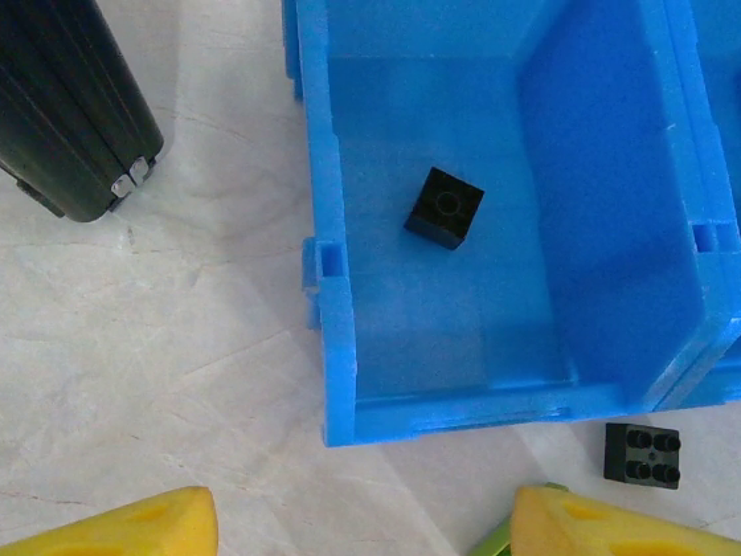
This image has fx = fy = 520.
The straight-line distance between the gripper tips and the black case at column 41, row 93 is 185 mm.
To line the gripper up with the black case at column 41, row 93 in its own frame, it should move 113 mm to the left and 64 mm up.
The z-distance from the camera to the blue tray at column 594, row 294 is 259 mm.
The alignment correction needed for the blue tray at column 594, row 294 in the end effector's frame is 118 mm to the right and 30 mm down.
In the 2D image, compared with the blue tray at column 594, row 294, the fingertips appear lower.
